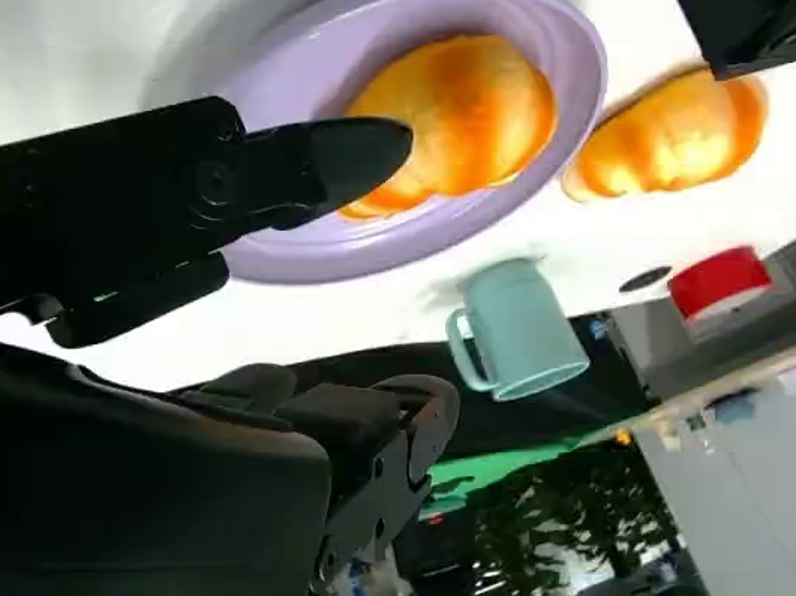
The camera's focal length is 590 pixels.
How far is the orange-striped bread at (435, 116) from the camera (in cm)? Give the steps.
Physical size ≈ 5.8 cm
Edge pixels: (416, 50), (458, 197)
Apparent size = √((458 − 416)² + (197 − 50)²) = 153 px
Depth = focal length × physical size ÷ apparent size = 590 × 5.8 ÷ 153 = 22.4 cm
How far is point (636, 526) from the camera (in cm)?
385.9
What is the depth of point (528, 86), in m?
0.219
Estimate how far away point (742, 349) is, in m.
1.774
